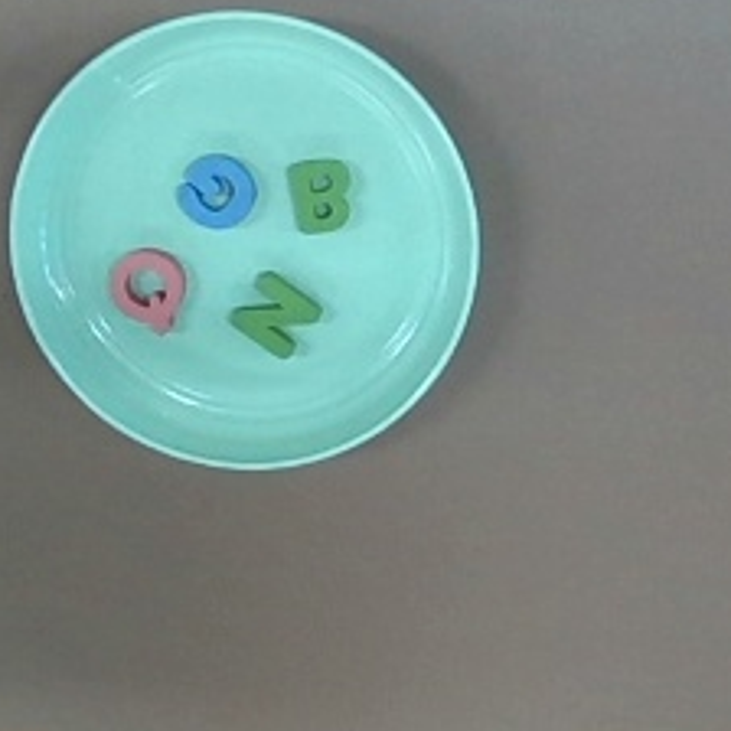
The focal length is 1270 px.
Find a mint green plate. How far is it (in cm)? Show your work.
Location: (344, 282)
Opposite edges: (11, 241), (478, 241)
Size in the image = 478 - 11 = 467 px
Physical size: about 19.8 cm
Distance from the camera = focal length * physical size / size in the image = 1270 * 19.8 / 467 = 53.8 cm
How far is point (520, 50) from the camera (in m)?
0.53
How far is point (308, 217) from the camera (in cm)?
54.8
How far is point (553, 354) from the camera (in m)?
0.57
